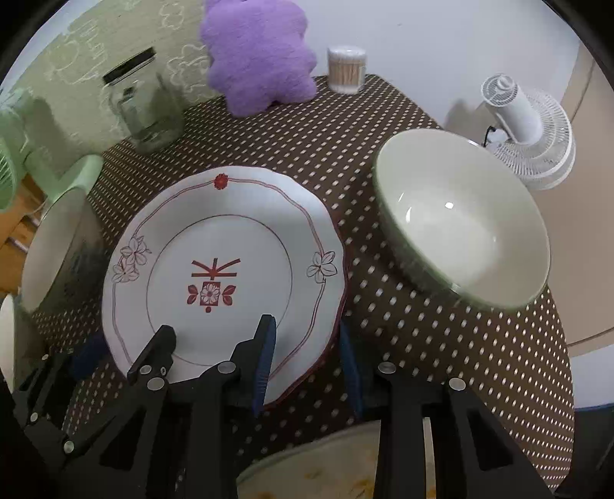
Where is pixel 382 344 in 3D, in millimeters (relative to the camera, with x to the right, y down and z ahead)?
(49, 52, 138)

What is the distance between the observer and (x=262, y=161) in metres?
0.21

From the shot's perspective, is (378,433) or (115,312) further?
(115,312)

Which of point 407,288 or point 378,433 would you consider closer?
point 378,433

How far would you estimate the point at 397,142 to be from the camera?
121 millimetres

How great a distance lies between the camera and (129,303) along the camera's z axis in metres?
0.13

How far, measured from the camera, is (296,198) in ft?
0.51

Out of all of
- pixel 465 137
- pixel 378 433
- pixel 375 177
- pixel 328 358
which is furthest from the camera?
pixel 465 137

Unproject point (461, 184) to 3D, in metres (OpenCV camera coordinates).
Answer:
(0.113, -0.057, 0.137)

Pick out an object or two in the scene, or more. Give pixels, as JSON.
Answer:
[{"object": "white fan", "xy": [526, 127]}]

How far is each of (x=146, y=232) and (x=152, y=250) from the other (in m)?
0.01

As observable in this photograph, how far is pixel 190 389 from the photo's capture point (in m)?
0.07

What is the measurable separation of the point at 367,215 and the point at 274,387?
140mm

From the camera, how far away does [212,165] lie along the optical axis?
21.7cm

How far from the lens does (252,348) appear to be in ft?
0.29

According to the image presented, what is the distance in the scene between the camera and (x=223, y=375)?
7.0 centimetres

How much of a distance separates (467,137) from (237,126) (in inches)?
27.04

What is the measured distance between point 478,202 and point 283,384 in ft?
0.57
